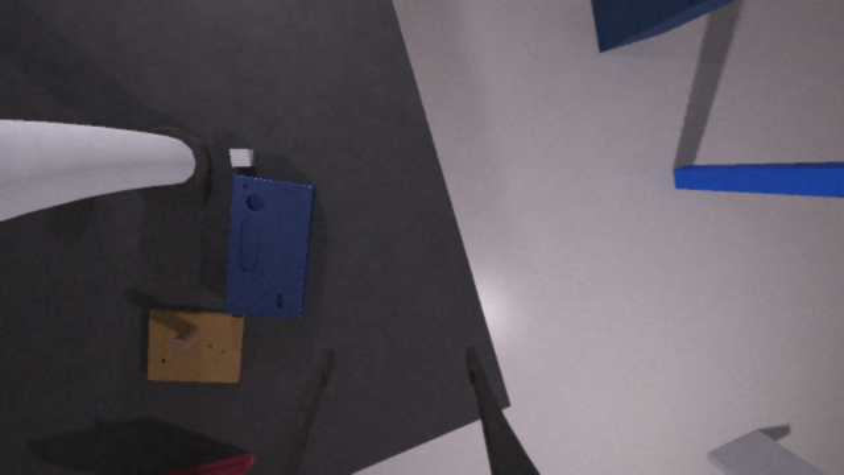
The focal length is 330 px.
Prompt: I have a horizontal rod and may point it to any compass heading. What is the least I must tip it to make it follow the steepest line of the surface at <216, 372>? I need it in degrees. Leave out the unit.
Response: 0

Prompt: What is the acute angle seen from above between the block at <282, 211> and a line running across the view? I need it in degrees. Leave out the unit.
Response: 81

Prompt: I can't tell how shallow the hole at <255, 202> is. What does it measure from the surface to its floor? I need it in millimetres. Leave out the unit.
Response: 15

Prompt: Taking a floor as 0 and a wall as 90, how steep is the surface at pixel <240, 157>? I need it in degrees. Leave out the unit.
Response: 1

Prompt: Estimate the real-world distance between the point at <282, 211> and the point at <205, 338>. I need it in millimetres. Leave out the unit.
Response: 238

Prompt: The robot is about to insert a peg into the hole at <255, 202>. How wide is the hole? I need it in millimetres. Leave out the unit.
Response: 24

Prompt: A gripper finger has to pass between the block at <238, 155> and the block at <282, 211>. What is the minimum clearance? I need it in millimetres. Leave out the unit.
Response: 11

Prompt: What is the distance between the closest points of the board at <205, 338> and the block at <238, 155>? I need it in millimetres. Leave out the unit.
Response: 229

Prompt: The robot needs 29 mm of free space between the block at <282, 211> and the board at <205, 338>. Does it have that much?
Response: no

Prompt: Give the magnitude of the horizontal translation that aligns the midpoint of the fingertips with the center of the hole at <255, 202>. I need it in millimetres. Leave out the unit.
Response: 172

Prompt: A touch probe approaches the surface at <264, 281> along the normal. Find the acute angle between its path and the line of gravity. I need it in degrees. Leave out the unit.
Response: 0

